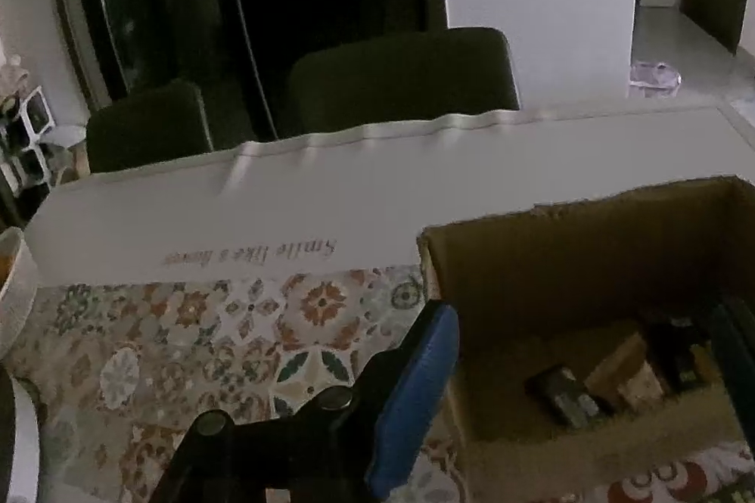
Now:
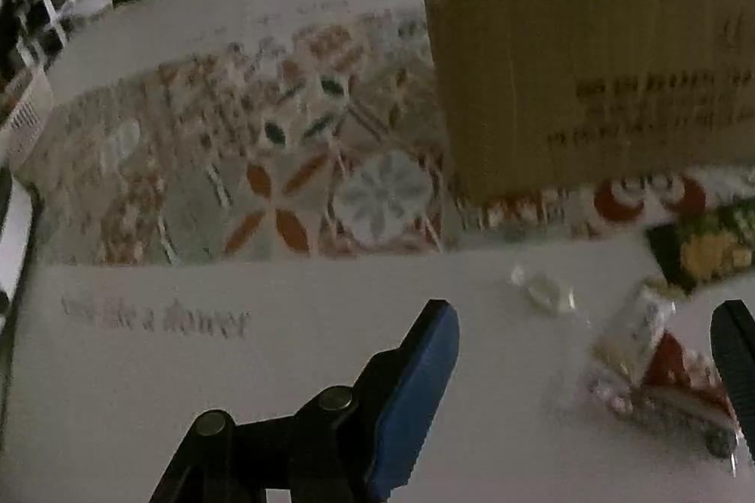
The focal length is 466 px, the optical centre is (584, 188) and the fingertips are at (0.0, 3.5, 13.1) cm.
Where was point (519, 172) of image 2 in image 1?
[539, 481]
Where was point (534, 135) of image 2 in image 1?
[552, 454]
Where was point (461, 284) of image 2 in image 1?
out of view
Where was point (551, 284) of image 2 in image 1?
out of view
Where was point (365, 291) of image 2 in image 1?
out of view
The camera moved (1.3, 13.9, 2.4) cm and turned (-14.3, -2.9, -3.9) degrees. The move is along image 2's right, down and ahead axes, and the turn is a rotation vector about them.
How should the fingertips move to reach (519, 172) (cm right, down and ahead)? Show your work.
Same point in image 1: (539, 481)
Lens distortion: too large to triangulate
Depth: about 27.5 cm
Right of the camera = (x - centre x) * depth / focal length = (519 - 584) * 27.5 / 466 = -3.8 cm
Down from the camera = (y - centre y) * depth / focal length = (172 - 188) * 27.5 / 466 = -0.9 cm
Offset = (right, down, depth) - fingertips = (-3.8, -0.9, 27.5) - (0.0, 3.5, 13.1) = (-3.8, -4.4, 14.4) cm
Between the fingers? no
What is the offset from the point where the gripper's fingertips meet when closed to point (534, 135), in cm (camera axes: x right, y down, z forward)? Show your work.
Same point in image 1: (552, 454)
Lens distortion: too large to triangulate
Depth: about 25.1 cm
Right of the camera = (x - centre x) * depth / focal length = (534 - 584) * 25.1 / 466 = -2.7 cm
Down from the camera = (y - centre y) * depth / focal length = (135 - 188) * 25.1 / 466 = -2.9 cm
Offset = (right, down, depth) - fingertips = (-2.7, -2.9, 25.1) - (0.0, 3.5, 13.1) = (-2.7, -6.4, 12.0) cm
Between the fingers? no
